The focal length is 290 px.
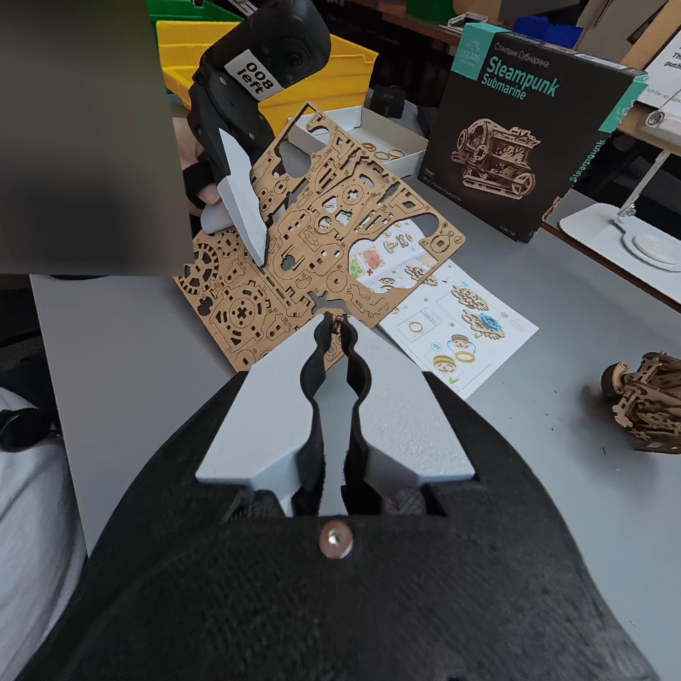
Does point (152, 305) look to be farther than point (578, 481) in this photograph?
Yes

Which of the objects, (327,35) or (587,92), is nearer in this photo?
(327,35)

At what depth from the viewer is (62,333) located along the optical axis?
0.761 feet

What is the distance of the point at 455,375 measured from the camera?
0.253m

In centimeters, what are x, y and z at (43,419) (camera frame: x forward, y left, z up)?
(22.9, 23.8, -6.3)

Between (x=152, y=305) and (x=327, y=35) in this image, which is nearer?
(x=327, y=35)

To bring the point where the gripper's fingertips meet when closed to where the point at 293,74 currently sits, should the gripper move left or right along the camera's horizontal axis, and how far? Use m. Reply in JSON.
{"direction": "left", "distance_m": 0.036}

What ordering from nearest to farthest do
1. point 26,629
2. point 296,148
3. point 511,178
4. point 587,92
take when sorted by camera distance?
point 26,629, point 587,92, point 511,178, point 296,148

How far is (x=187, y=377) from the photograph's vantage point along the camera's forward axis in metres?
0.223

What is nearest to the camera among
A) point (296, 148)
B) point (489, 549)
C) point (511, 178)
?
point (489, 549)

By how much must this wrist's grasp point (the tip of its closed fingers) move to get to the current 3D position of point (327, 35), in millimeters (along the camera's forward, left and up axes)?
(55, 8, 209)

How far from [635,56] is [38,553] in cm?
71.3

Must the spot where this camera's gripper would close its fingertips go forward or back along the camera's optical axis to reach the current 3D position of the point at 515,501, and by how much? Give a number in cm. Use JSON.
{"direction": "back", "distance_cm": 9.4}

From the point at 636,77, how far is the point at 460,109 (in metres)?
0.169

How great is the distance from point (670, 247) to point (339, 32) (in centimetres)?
309.6

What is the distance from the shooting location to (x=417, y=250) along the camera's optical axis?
0.345 m

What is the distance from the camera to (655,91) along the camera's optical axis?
0.980ft

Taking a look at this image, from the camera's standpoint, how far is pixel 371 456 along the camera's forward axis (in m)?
0.069

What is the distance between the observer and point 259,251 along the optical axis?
8.39 inches

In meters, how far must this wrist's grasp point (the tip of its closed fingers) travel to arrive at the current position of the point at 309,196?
0.109

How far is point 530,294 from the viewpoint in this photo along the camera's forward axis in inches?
12.98

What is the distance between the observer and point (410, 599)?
0.043 meters

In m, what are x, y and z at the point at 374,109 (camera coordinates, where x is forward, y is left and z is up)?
(0.603, -0.071, 0.488)

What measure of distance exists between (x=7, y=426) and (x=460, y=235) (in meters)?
0.338

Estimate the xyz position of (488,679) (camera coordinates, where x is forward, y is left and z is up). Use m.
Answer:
(0.037, -0.019, -0.044)

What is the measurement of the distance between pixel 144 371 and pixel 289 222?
0.160m

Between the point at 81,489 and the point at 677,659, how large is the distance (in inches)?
14.09
